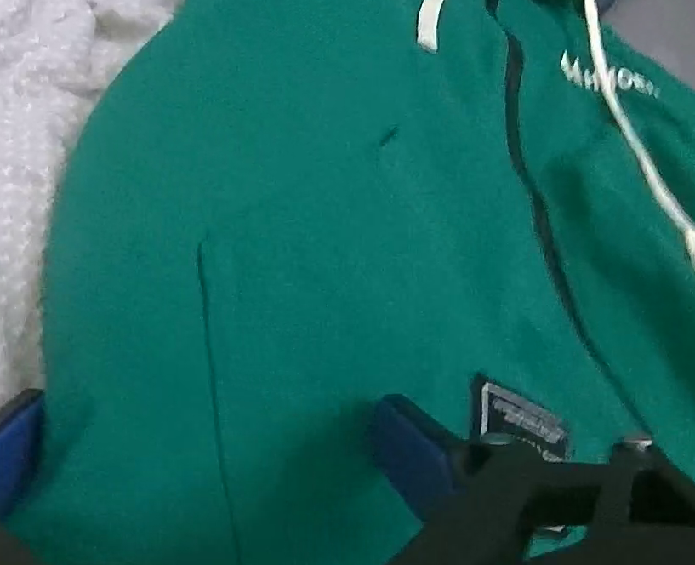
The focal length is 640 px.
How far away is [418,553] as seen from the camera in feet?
0.240

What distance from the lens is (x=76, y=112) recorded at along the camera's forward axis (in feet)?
0.700

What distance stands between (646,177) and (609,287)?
0.401 feet

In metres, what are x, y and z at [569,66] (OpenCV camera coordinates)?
(0.199, -0.182, 0.517)

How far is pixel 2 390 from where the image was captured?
0.151 meters

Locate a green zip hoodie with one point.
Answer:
(345,148)

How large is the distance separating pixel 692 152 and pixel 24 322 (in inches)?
20.13

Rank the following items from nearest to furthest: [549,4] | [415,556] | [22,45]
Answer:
[415,556] → [22,45] → [549,4]

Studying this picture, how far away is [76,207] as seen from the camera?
0.179 m

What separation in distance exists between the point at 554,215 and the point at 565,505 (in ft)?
0.991

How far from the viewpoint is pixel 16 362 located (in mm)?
157

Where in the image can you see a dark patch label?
[524,416]

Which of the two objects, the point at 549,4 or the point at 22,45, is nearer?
the point at 22,45

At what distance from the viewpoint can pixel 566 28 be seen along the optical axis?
564mm

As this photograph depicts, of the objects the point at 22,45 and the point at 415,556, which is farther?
the point at 22,45

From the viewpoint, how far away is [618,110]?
0.478 metres

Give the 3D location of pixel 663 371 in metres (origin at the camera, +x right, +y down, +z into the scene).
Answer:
(0.184, 0.050, 0.336)

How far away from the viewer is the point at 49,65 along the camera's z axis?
0.217m
